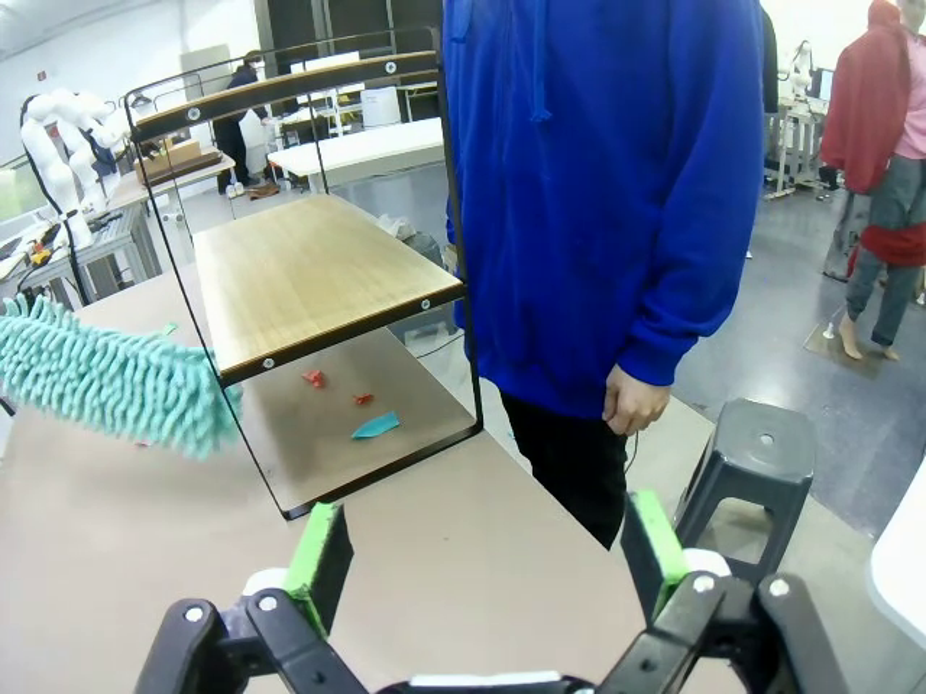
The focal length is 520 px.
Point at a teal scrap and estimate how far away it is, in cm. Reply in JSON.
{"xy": [376, 425], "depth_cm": 52.8}
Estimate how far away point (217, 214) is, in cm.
392.8
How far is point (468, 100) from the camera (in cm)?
61.2
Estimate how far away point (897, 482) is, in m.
1.215
